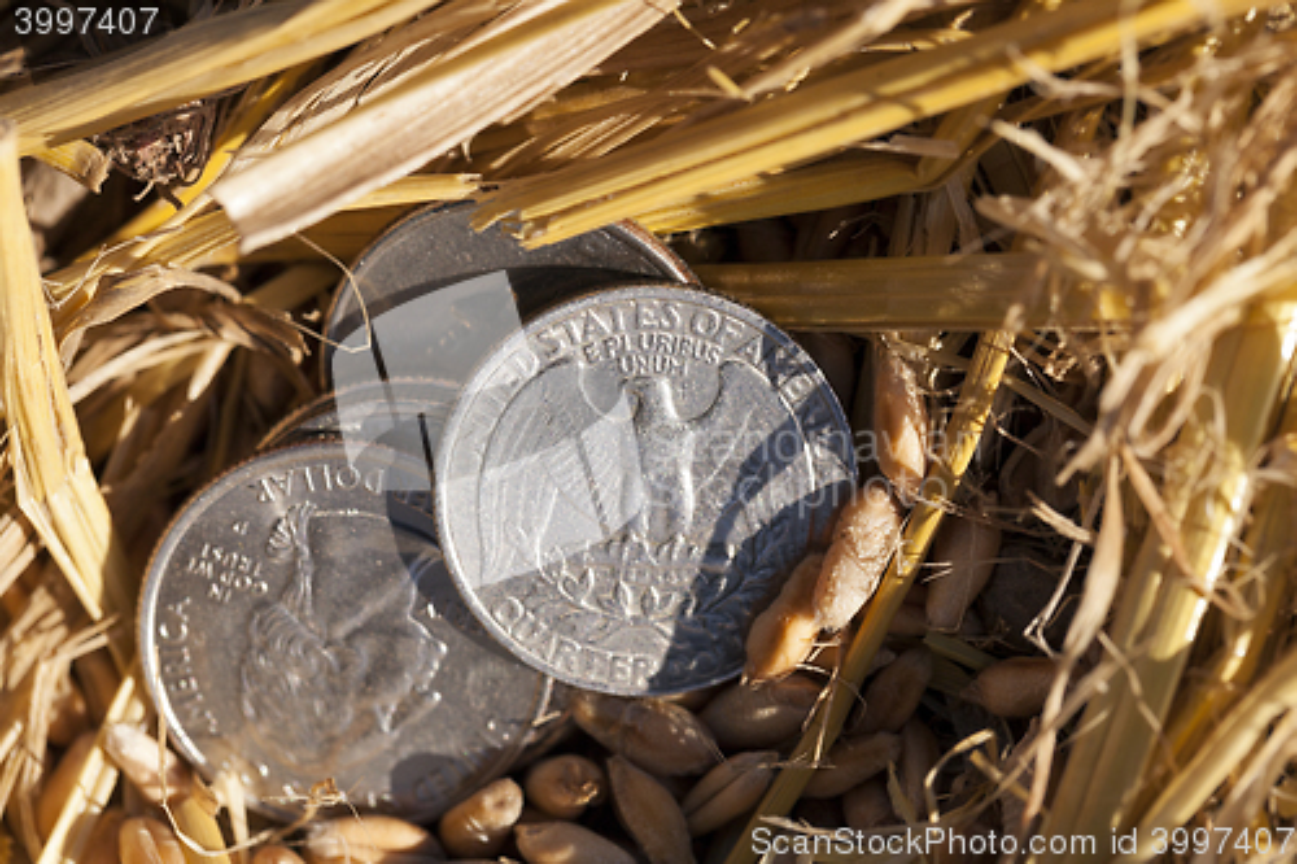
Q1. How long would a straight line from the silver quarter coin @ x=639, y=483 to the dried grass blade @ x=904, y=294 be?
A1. 0.7 inches.

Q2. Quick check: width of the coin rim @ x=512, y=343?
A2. 0.9 inches.

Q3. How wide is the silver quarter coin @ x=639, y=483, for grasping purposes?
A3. 1.0 inches.

